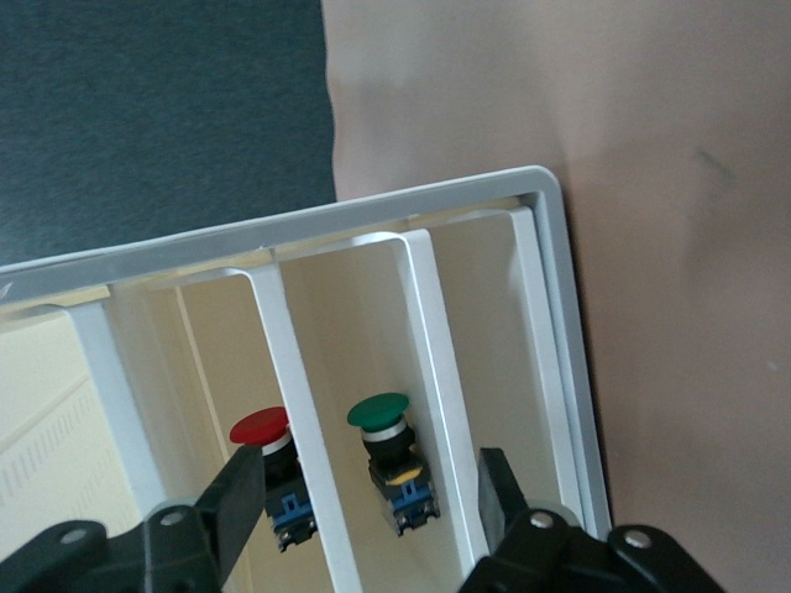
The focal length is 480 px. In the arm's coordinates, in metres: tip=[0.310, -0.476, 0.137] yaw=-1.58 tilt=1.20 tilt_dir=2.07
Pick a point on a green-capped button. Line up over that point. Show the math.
Green-capped button: pixel (381, 420)
Going straight down, the gripper lands at: (670, 365)
Gap right in the image ≈ -0.088 m
Gap up in the image ≈ -0.069 m
Image right, in the arm's axes = (cos(yaw), sin(yaw)) = (cos(-1.58), sin(-1.58)) = (-0.009, -1.000)
Image up, in the arm's axes = (-sin(yaw), cos(yaw)) = (1.000, -0.009)
Move = gap right · image right + gap up · image up = -0.088 · (-0.009, -1.000) + (-0.069) · (1.000, -0.009) = (-0.068, 0.089) m
New position = tip + move = (0.310, -0.476) + (-0.068, 0.089) = (0.242, -0.387) m
Length of the move = √((-0.068)² + 0.089²) = 0.112 m
Already lined up (within 0.02 m)? 0.112 ≥ 0.02, so no
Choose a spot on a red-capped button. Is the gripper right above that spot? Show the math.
Red-capped button: pixel (263, 435)
Going straight down, the gripper lands at: (670, 365)
Gap right in the image ≈ -0.112 m
Gap up in the image ≈ -0.075 m
Image right, in the arm's axes = (cos(yaw), sin(yaw)) = (cos(-1.58), sin(-1.58)) = (-0.009, -1.000)
Image up, in the arm's axes = (-sin(yaw), cos(yaw)) = (1.000, -0.009)
Move = gap right · image right + gap up · image up = -0.112 · (-0.009, -1.000) + (-0.075) · (1.000, -0.009) = (-0.074, 0.113) m
New position = tip + move = (0.310, -0.476) + (-0.074, 0.113) = (0.236, -0.363) m
Length of the move = √((-0.074)² + 0.113²) = 0.135 m
Lined up (within 0.02 m)? 0.135 ≥ 0.02, so no
